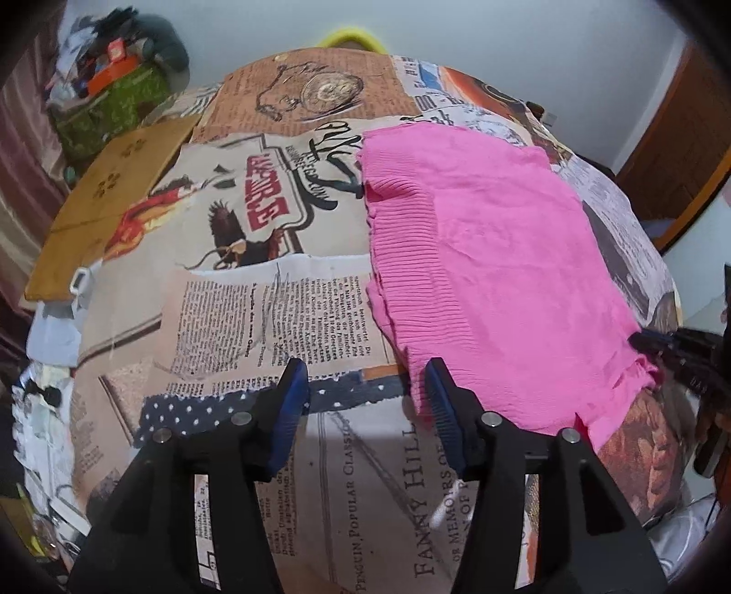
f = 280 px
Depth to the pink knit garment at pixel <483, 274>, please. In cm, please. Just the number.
19.3

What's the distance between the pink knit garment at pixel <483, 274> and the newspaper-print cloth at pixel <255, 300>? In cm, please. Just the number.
16.6

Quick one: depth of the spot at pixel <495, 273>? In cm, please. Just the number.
19.5

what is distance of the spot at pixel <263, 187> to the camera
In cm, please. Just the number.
25.0

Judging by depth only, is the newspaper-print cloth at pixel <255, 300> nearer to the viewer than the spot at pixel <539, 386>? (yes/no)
No

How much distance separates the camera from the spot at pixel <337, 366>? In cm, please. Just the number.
15.4

